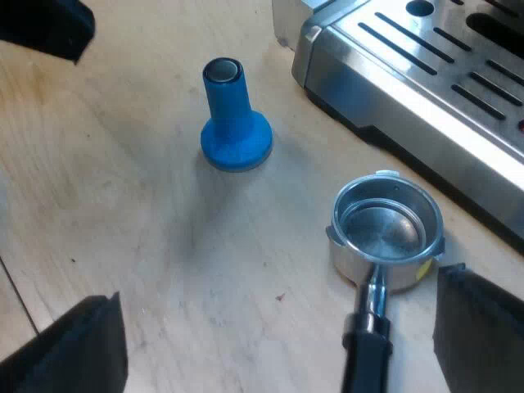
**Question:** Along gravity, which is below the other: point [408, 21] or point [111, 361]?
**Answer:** It's point [408, 21].

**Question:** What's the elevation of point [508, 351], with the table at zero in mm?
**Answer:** Its height is 194 mm.

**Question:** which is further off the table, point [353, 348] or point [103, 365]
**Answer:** It's point [103, 365].

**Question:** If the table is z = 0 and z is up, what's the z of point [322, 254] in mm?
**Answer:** Its height is 0 mm.

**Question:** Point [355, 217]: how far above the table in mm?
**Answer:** It's 19 mm up.

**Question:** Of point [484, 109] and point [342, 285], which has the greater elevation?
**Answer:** It's point [484, 109].

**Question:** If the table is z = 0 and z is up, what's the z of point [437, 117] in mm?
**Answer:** It's 54 mm up.

